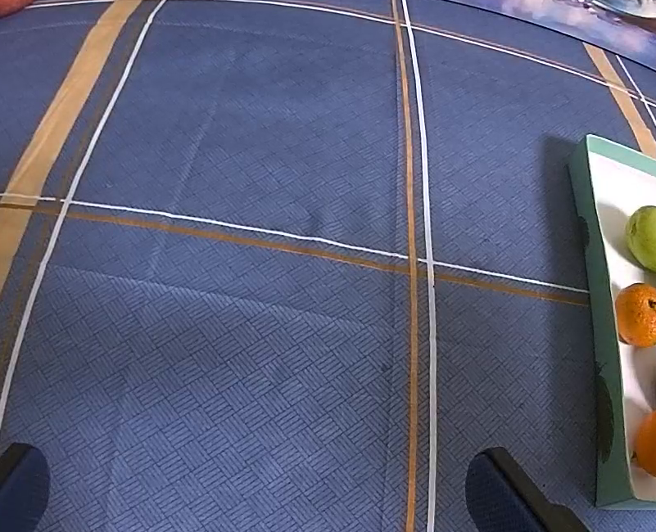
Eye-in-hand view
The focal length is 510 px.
Q1. I need the actual distance from the spot at [373, 166] to the spot at [341, 231], not the on-screen one. I need it in cm. Answer in a sentence.
A1. That's roughly 5.1 cm.

Q2. Which sits closer to the camera, the spot at [220, 259] or the spot at [373, 166], in this frame? Answer in a sentence.
A2. It looks like the spot at [220, 259] is nearer.

Q3. The spot at [341, 231] is less than 47 cm from camera, true? Answer yes or no.
A3. yes

Q4. At what distance from the camera does the spot at [448, 172] appear (cm)? Tell me briefly.
A4. 29.9 cm, roughly.

Q5. Depth of the spot at [101, 412] from the viewer (cm)? Tell me briefly.
A5. 20.0 cm or so.

Q6. What's the camera depth reading for the spot at [362, 12] (cm)? Tell me briefly.
A6. Around 37.9 cm.

Q7. What distance separates the spot at [101, 412] from the spot at [362, 12] (cm)? Tell me briefly.
A7. ~35.5 cm

